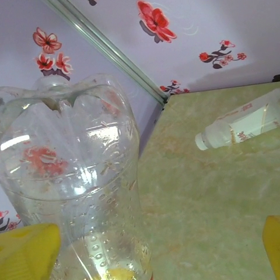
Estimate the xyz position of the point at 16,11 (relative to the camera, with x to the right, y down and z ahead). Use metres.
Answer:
(-0.302, -0.314, 0.574)

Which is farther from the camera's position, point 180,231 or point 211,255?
point 180,231

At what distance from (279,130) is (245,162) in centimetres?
8.9

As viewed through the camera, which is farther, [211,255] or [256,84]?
[256,84]

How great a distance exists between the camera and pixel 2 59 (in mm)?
564

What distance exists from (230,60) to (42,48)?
481 mm

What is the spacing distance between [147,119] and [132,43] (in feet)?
0.87

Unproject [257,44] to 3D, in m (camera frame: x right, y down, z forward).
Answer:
(0.243, -0.197, 0.451)

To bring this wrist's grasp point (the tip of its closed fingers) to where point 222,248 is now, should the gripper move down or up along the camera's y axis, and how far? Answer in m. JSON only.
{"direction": "down", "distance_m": 0.157}

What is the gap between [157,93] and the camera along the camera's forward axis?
0.81m

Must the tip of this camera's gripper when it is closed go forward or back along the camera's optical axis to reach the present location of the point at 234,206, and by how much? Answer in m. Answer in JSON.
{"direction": "forward", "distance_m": 0.324}

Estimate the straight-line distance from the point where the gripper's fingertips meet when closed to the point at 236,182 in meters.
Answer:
0.39

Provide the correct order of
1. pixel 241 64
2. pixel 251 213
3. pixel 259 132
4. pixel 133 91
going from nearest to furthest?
pixel 251 213 < pixel 259 132 < pixel 241 64 < pixel 133 91

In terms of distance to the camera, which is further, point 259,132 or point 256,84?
point 256,84

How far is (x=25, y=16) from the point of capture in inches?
23.00

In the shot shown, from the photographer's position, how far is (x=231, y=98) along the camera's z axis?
1.849ft

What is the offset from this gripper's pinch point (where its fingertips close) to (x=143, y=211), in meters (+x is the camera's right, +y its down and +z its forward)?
(0.001, 0.148, 0.494)

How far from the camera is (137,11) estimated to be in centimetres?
53.5

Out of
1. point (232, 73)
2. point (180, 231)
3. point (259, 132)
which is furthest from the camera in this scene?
point (232, 73)

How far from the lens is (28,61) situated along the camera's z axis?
59.5 cm

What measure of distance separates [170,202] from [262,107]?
0.29m

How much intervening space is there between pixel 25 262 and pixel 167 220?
474 millimetres

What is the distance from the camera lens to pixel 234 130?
43.9cm

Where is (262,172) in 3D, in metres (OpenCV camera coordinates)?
(0.230, 0.060, 0.411)

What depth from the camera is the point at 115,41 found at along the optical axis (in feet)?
2.23

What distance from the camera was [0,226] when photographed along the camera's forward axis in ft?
1.91

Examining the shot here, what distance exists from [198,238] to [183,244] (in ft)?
0.12
